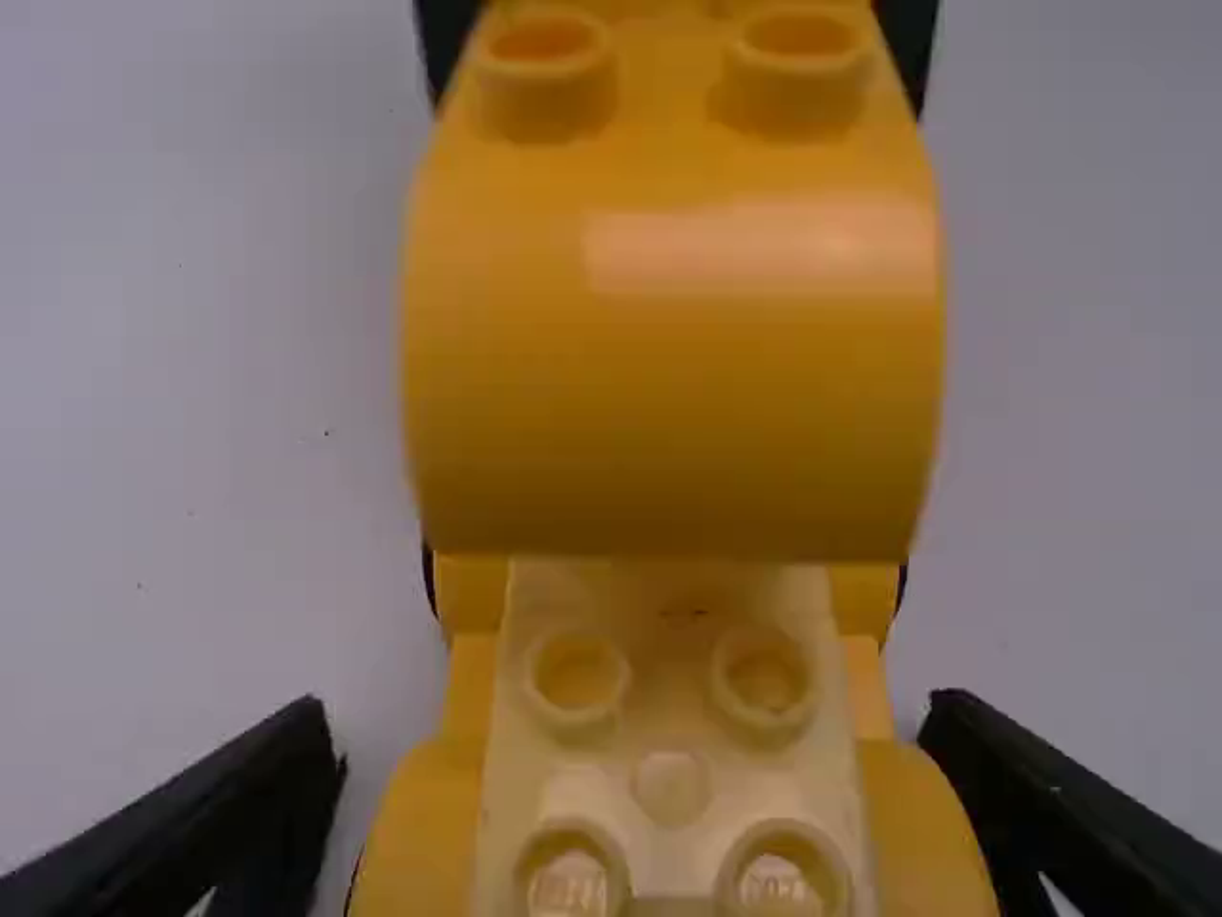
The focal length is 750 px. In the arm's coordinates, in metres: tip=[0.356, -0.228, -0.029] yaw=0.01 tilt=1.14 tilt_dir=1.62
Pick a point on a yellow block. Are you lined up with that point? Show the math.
Yellow block: at (671, 400)
Where the gripper would land if lowered vertically: (631, 736)
Offset right in the image ≈ 0.008 m
Offset up in the image ≈ 0.000 m
Image right, in the arm's axes = (cos(yaw), sin(yaw)) = (cos(0.01), sin(0.01)) = (1.000, 0.010)
Image up, in the arm's axes = (-sin(yaw), cos(yaw)) = (-0.010, 1.000)
Move = offset right × image right + offset up × image up = 0.008 × (1.000, 0.010) + 0.000 × (-0.010, 1.000) = (0.008, 0.000) m
Target = tip + move = (0.356, -0.228) + (0.008, 0.000) = (0.364, -0.228) m
Length of the move = √(0.008² + 0.000²) = 0.008 m
Lined up (within 0.02 m)? 0.008 < 0.02, so yes
